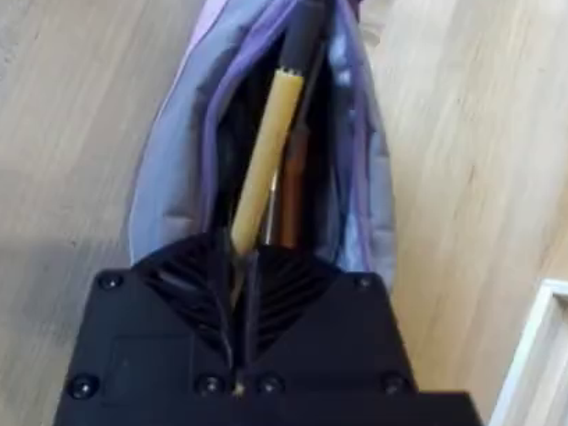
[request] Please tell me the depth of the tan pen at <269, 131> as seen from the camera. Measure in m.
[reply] 0.187 metres.
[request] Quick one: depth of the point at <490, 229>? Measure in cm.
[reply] 36.8 centimetres.
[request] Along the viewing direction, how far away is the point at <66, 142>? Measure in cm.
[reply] 24.0 centimetres.
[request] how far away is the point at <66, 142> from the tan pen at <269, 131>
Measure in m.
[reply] 0.115 metres.
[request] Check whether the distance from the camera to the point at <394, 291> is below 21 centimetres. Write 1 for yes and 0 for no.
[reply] 0
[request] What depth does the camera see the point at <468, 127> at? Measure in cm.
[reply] 35.8 centimetres.
